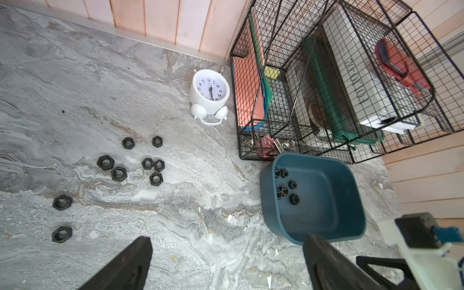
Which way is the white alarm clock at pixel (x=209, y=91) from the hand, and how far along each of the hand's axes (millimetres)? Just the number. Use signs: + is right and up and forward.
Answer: -40, +30, +314
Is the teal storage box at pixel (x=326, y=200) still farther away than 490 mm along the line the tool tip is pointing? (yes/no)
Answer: No.
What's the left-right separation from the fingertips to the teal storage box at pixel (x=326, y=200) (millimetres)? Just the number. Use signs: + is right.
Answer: +252
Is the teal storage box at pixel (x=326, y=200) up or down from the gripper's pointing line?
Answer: down
